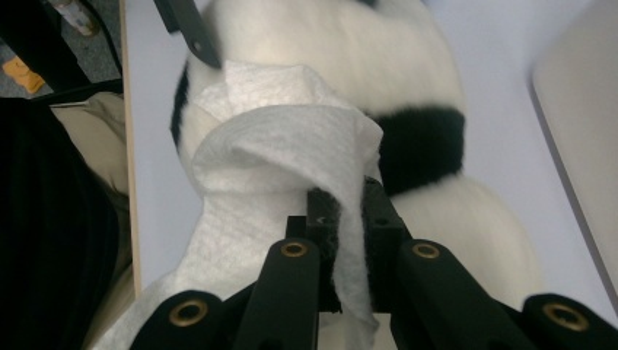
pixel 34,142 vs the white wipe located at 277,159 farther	pixel 34,142
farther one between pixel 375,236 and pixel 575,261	pixel 575,261
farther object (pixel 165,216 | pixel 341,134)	pixel 165,216
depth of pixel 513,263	21.0 cm
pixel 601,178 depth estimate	19.8 cm
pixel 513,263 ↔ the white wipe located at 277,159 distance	20.0 cm
